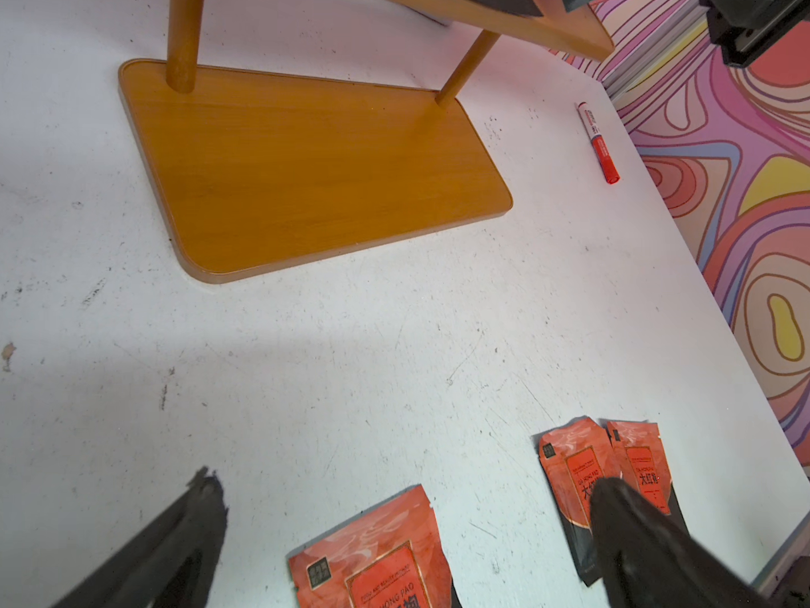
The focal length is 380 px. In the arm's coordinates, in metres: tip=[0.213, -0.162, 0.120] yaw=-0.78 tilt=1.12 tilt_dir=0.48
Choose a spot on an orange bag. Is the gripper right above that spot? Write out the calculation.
Orange bag: pixel (372, 575)
Where the gripper would land: (280, 517)
Gap right in the image ≈ 0.047 m
Gap up in the image ≈ -0.021 m
Image right, in the arm's axes = (cos(yaw), sin(yaw)) = (cos(-0.78), sin(-0.78)) = (0.711, -0.703)
Image up, in the arm's axes = (-sin(yaw), cos(yaw)) = (0.703, 0.711)
Move = gap right * image right + gap up * image up = 0.047 * (0.711, -0.703) + (-0.021) * (0.703, 0.711) = (0.019, -0.048) m
Target = tip + move = (0.213, -0.162) + (0.019, -0.048) = (0.232, -0.210) m
Distance to move = sqrt(0.019^2 + (-0.048)^2) = 0.052 m
Lined up (within 0.02 m)? 0.052 >= 0.02, so no
